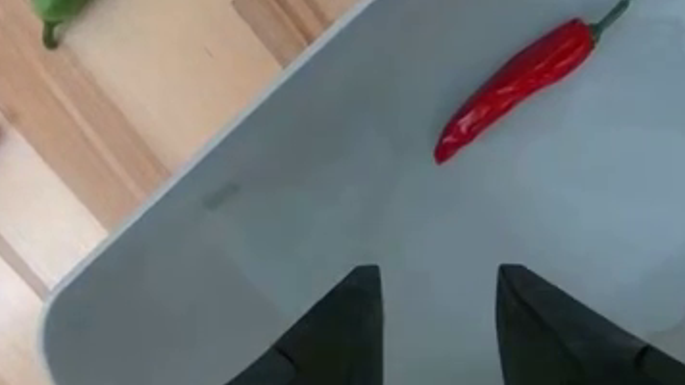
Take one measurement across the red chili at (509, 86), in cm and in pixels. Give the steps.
Real size ≈ 6.2 cm
Edges: (441, 135), (631, 1)
Size in pixels = sqrt((631 - 441)^2 + (135 - 1)^2) = 232 px
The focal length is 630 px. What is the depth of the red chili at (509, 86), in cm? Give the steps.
Distance from the camera = focal length * real size / size in pixels = 630 * 6.2 / 232 = 16.8 cm
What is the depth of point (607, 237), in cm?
18.8
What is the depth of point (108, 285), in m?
0.142
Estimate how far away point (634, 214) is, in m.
0.185
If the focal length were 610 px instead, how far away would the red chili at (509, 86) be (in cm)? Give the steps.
Distance from the camera = focal length * real size / size in pixels = 610 * 6.2 / 232 = 16.3 cm
